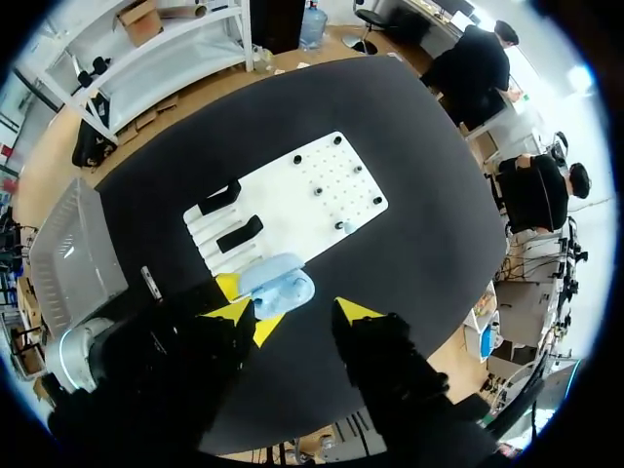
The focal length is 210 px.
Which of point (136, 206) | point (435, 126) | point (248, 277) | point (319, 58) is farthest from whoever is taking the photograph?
point (319, 58)

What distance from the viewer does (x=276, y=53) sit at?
1181mm

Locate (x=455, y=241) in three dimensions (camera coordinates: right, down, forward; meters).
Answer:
(0.330, 0.030, 0.347)

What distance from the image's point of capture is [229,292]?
0.143 metres

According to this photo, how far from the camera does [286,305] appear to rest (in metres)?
0.141

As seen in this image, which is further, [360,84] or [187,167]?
[360,84]

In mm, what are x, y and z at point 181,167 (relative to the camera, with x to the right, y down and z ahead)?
(-198, -101, 295)

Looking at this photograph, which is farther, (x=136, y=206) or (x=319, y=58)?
(x=319, y=58)

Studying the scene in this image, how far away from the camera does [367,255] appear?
0.316 metres

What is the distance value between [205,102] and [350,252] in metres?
1.352

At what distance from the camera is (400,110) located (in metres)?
0.369

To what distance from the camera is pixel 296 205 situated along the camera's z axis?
0.306 meters

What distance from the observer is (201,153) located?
30.2 cm

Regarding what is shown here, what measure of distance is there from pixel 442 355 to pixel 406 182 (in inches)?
55.72

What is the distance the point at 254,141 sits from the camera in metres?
0.315

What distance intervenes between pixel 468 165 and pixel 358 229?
38.7 cm

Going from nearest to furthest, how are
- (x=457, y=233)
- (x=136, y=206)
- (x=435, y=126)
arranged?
1. (x=136, y=206)
2. (x=457, y=233)
3. (x=435, y=126)

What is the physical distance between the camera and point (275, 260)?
5.21 inches

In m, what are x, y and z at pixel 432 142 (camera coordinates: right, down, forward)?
(0.301, -0.193, 0.370)

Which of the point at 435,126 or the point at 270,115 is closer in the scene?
the point at 270,115

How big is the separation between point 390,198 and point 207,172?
1.020ft

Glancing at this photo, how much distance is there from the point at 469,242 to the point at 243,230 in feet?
1.545

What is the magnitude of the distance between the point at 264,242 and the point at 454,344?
1.606m
